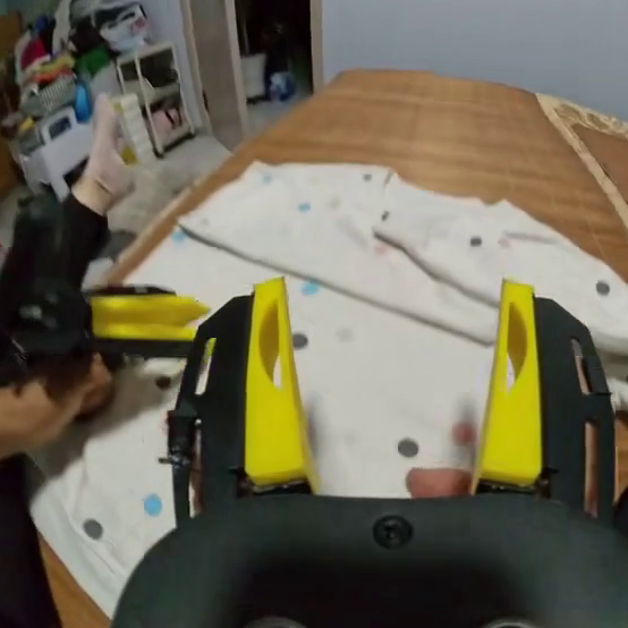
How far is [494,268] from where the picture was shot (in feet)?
1.40

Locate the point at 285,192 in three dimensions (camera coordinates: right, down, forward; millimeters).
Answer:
(-67, -244, 620)

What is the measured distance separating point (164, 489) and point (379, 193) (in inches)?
23.91

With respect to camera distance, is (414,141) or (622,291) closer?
(622,291)

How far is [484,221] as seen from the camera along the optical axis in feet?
1.66

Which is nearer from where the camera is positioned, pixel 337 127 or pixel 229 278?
pixel 229 278

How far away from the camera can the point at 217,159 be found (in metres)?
2.56

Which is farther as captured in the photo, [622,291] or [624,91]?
[624,91]

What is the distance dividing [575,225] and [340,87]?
3.741 ft

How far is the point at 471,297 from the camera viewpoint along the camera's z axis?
0.41 meters

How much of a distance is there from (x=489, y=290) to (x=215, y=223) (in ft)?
1.63

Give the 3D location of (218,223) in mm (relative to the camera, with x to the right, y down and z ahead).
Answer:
(-187, -165, 583)

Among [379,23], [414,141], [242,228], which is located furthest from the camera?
[379,23]

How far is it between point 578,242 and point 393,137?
0.58 m

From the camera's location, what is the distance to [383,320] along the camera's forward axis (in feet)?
1.37

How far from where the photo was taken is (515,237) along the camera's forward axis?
1.532ft

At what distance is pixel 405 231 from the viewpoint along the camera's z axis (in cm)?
50.2

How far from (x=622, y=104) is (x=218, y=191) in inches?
83.18

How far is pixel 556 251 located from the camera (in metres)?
0.43

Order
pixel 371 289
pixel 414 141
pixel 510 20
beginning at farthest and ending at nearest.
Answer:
pixel 510 20 > pixel 414 141 > pixel 371 289

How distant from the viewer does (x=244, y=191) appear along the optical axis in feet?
2.07

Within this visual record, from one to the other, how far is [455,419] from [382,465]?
96 mm

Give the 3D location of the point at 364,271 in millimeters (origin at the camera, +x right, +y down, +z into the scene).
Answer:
(75, -64, 470)
